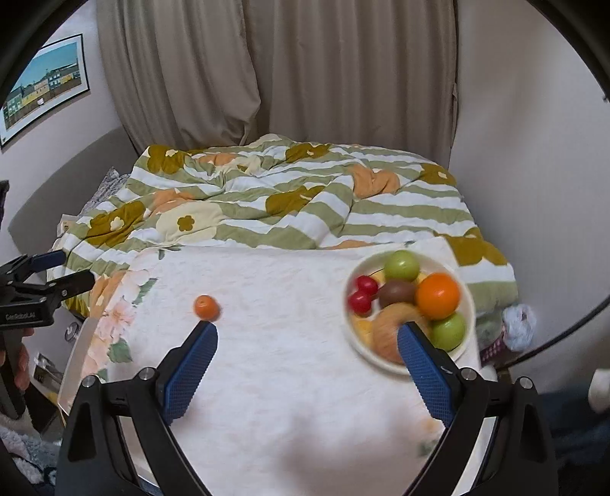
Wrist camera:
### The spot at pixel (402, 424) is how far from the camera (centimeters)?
That's 20.9cm.

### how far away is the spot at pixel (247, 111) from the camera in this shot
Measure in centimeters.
It's 104.5cm away.

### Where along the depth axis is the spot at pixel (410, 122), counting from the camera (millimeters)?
It's 1109mm away.

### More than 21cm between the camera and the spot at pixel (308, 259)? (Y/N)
Y

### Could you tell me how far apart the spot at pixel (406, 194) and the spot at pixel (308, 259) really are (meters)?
Just about 0.618m.

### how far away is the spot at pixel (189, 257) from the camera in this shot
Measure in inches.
Maybe 16.3in.

